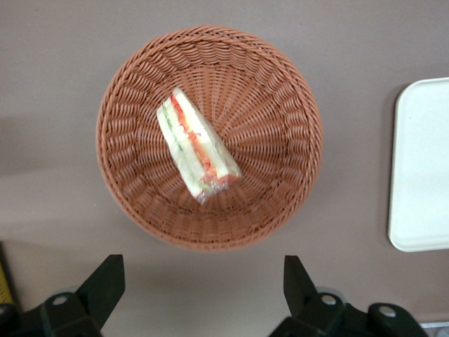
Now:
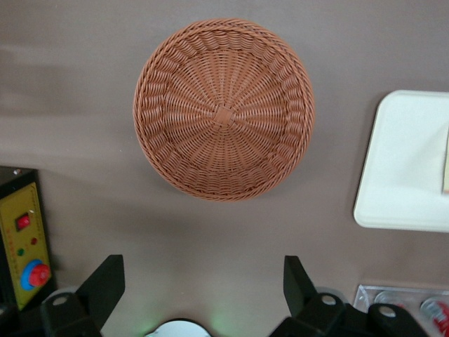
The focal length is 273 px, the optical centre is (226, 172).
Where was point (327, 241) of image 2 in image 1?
[363, 275]
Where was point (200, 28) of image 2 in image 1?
[161, 44]
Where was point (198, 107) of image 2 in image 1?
hidden
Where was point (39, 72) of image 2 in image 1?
out of view
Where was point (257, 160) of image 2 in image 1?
[260, 191]
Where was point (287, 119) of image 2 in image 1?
[288, 136]
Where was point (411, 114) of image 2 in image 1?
[439, 106]
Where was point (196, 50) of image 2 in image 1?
[163, 73]
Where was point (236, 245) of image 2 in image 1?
[252, 296]
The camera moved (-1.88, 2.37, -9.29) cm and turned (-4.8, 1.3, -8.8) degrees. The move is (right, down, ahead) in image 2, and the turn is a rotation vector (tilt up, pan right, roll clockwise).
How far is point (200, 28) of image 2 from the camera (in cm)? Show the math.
Match in image 1: (161, 44)
Lens distortion: small
Without the rotation = (161, 44) rotated by (4.8, -1.3, 8.8) degrees = (175, 5)
Shift in x = 175 - 200 = -25 px
Pixels from centre = 175 - 226 = -51 px
Depth = (focal length · move right - pixels from centre · move ahead) / shift = (273 · (-1.88) - (-51) · (-9.29)) / (-25) = (-513.24 - 473.79) / (-25) = -987.03 / (-25) = 39.5 cm
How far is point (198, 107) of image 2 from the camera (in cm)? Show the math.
Match in image 1: hidden, so can't triangulate
Depth ≈ 48.0 cm
